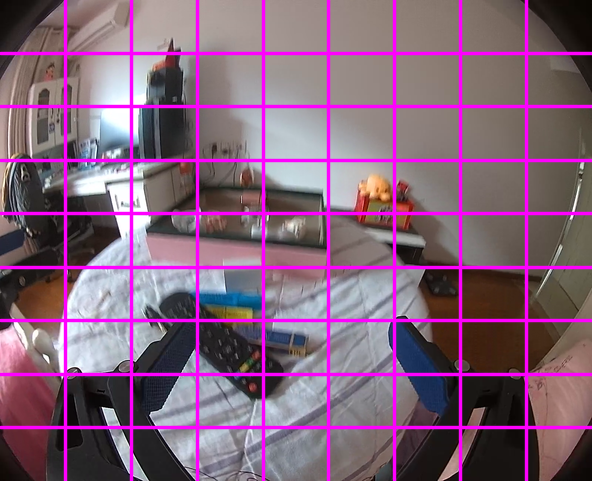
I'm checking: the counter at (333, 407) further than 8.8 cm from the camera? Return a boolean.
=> True
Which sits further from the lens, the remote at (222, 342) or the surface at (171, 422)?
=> The remote at (222, 342)
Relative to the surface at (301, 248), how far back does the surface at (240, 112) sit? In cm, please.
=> About 88.3 cm
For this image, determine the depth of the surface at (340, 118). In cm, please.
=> About 114.9 cm
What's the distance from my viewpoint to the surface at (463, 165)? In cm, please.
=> About 115.8 cm
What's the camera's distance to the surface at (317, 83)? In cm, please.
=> About 105.0 cm
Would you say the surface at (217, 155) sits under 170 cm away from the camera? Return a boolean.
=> True
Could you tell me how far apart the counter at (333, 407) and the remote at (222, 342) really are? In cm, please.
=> About 11.5 cm
